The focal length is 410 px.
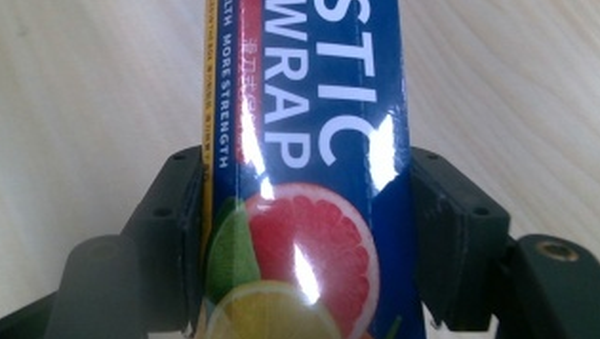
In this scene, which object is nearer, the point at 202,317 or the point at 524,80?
the point at 202,317

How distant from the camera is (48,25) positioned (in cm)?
20.0

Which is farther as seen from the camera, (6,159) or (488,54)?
(488,54)

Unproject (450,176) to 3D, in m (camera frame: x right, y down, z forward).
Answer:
(0.030, 0.001, 0.085)

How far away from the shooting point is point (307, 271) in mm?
76

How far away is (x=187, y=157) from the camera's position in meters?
0.09

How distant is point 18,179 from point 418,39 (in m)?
0.21

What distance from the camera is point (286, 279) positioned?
0.07m

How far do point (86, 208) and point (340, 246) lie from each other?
15.2 cm

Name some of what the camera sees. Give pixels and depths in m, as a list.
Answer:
- plastic food wrap box [309,115]: 0.084 m

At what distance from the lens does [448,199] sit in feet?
0.25

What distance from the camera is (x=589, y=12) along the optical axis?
0.738 feet

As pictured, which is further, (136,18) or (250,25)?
(136,18)

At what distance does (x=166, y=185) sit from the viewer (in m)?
0.08

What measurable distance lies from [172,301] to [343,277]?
31 mm

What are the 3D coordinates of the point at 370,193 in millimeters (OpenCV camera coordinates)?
(14, 5, 84)

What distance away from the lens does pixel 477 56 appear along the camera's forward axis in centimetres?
21.6
